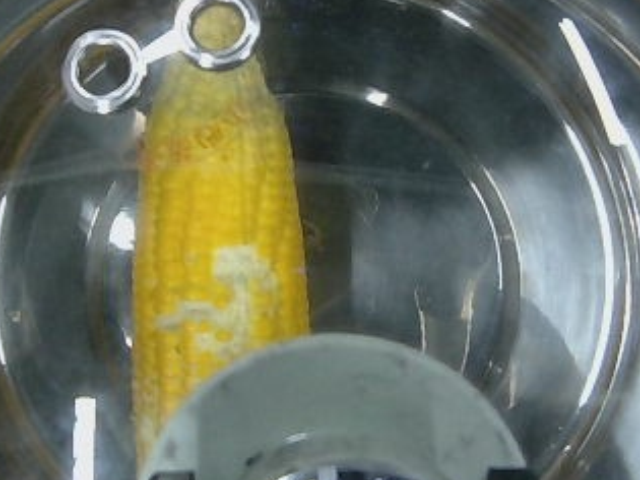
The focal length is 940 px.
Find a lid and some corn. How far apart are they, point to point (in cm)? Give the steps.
Lid: at (543, 186), depth ≈ 25.9 cm
Corn: at (218, 230), depth ≈ 23.9 cm
Offset across the image ≈ 8.9 cm
Depth offset = 25.9 - 23.9 = 2.0 cm
Straight-line distance = sqrt(offset across the image^2 + depth offset^2) = sqrt(8.9^2 + 2.0^2) = 9.1 cm
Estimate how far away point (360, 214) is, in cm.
27.2
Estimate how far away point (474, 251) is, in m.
0.27
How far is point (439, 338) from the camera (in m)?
0.28
